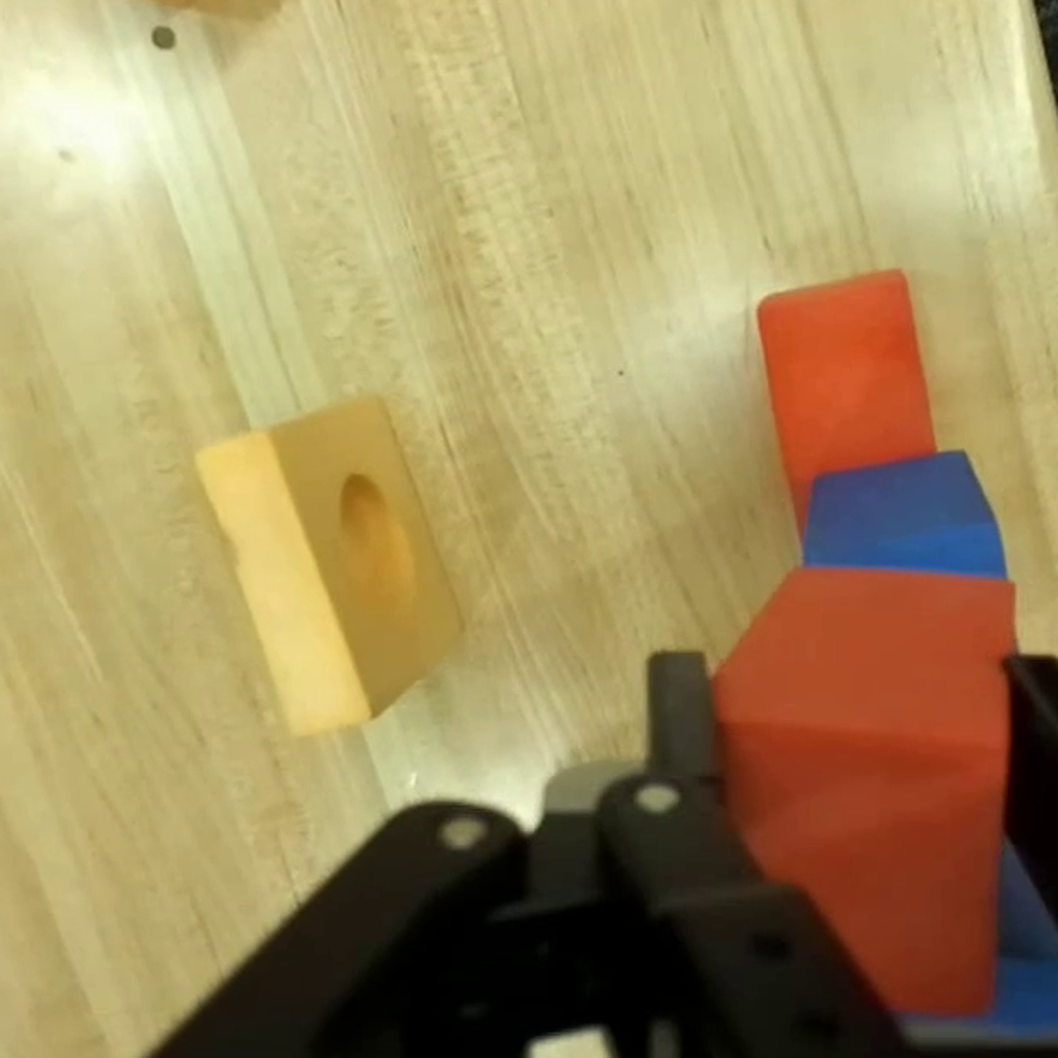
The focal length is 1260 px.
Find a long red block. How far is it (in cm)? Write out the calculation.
Position in the image: (840, 346)
Endpoints: (774, 412), (925, 382)
Size in the image = √((925 - 774)² + (412 - 382)²) = 154 px
Real size ≈ 3.7 cm
Depth = focal length · real size / size in the image = 1260 · 3.7 / 154 = 30.3 cm
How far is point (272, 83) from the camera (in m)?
0.347
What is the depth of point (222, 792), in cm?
40.8
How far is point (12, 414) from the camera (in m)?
0.386
